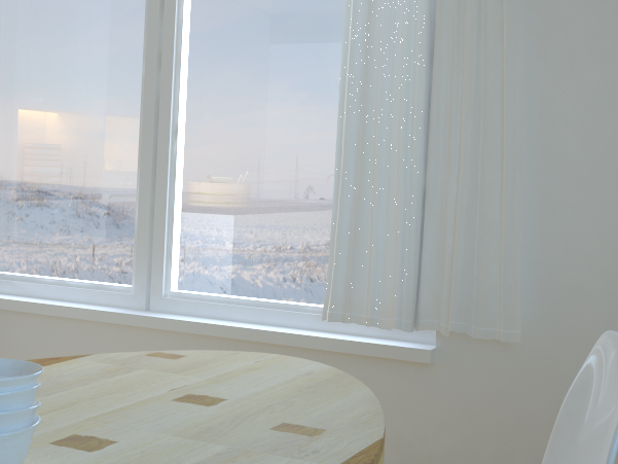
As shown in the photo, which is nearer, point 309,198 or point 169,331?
point 309,198

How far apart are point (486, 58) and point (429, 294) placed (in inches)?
34.6

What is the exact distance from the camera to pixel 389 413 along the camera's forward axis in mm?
3507

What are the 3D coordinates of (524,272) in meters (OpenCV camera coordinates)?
(0.77, 0.14, 3.23)

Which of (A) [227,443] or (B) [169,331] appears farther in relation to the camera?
(B) [169,331]

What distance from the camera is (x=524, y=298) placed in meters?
3.23

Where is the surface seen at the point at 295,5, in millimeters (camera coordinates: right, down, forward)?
(-58, -940, 3729)

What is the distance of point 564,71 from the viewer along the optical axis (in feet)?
10.2

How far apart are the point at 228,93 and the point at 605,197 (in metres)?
1.66

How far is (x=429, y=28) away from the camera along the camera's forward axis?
327 cm

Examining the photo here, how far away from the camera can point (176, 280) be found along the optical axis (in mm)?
4064

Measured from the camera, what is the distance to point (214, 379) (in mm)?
2034

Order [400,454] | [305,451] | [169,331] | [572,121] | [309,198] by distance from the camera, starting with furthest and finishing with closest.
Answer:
[169,331] > [309,198] > [400,454] > [572,121] > [305,451]

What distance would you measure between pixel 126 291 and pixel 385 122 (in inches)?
59.5

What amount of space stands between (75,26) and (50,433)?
305 cm

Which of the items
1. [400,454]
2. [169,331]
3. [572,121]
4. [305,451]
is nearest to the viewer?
[305,451]

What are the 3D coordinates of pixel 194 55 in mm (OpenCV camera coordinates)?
(-501, -775, 3976)

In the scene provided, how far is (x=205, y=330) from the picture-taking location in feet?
12.6

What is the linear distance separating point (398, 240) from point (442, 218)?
0.18 meters

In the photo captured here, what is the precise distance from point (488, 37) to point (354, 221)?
2.76 feet

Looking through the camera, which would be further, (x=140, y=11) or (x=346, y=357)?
(x=140, y=11)

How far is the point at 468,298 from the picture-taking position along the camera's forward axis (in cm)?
323

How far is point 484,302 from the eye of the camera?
3.22 m
